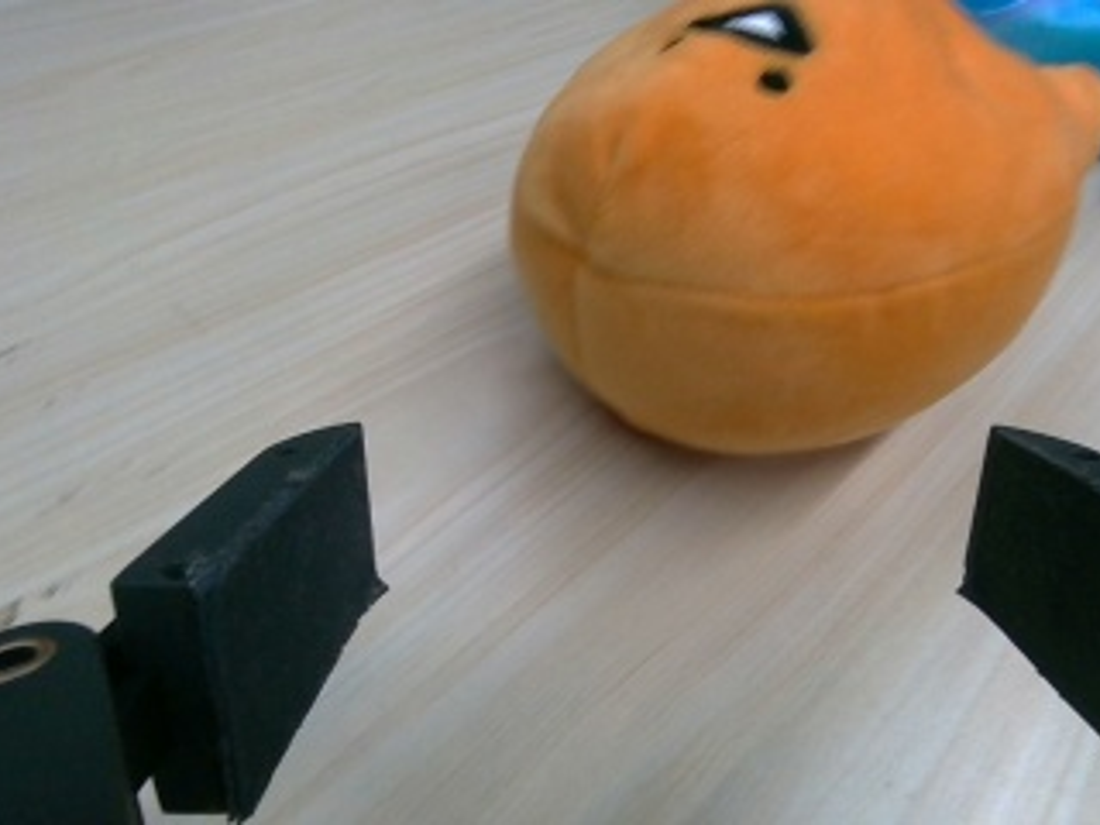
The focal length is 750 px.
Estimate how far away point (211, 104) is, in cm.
30.3
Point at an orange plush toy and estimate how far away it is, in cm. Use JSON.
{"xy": [806, 166], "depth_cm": 13.0}
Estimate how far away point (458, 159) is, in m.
0.291
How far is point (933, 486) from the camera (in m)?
0.204
